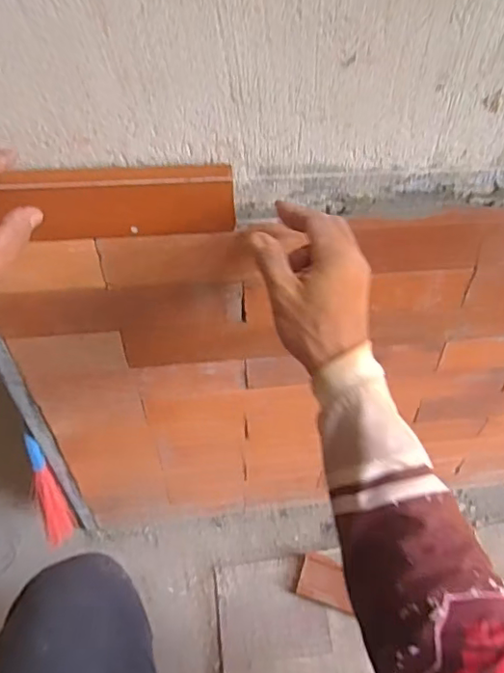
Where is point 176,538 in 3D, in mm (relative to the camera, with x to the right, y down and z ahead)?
(-118, 321, 954)

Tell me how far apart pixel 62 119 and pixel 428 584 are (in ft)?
1.337

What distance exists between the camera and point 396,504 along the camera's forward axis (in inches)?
14.63

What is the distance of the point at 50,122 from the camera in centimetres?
42.0

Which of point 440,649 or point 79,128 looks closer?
point 440,649

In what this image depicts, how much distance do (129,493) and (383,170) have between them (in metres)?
0.639

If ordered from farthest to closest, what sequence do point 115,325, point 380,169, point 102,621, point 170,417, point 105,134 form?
1. point 170,417
2. point 102,621
3. point 115,325
4. point 380,169
5. point 105,134

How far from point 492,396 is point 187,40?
1.987 ft

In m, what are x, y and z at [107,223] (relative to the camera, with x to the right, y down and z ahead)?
(-0.118, -0.095, 0.468)

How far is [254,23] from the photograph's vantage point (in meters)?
0.371

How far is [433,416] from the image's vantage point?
2.537 feet

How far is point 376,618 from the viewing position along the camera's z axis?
0.388 meters

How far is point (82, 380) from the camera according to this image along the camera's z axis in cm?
63.7

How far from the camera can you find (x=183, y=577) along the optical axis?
91.8 cm

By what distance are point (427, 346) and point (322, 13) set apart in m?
0.400

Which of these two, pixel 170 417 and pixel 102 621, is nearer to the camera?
pixel 102 621

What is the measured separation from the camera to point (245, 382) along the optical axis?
0.667 m

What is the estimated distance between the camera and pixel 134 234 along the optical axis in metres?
0.482

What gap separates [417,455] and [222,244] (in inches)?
9.63

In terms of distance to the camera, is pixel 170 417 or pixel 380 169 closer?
pixel 380 169

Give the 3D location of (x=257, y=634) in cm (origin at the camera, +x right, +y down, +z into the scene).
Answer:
(1.1, 42.7, 85.8)

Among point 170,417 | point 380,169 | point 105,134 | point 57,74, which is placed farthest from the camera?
point 170,417

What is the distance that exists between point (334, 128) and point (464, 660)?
0.377m
